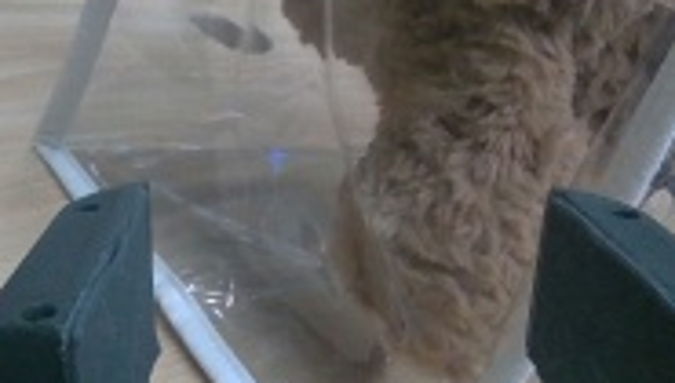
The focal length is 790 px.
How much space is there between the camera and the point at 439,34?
0.638 ft

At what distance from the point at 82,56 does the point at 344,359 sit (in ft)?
0.47

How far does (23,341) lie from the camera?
7.0 centimetres

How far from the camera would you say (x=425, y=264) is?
0.687 feet

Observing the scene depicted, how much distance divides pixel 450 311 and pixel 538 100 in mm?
62

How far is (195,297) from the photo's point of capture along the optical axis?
26.0cm

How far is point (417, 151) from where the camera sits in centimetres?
19.9

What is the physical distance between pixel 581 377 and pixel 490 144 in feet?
0.35

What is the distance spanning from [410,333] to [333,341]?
0.167 feet

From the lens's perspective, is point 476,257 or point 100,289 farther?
point 476,257

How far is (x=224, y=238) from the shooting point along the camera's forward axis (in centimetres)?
29.7

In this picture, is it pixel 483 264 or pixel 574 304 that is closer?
pixel 574 304

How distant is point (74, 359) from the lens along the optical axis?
7.1 centimetres

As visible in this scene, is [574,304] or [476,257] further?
[476,257]

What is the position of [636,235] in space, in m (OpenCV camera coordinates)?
(0.035, 0.005, 0.095)

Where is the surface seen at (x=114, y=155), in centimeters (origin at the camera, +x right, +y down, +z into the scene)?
(-9.1, -1.5, 31.7)

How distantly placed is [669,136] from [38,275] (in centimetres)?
12.9

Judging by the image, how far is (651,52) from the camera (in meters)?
0.17

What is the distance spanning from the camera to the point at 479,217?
0.655 feet

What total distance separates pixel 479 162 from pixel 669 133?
0.05 metres

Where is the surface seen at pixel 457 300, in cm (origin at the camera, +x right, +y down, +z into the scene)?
(3.2, 2.9, 21.4)
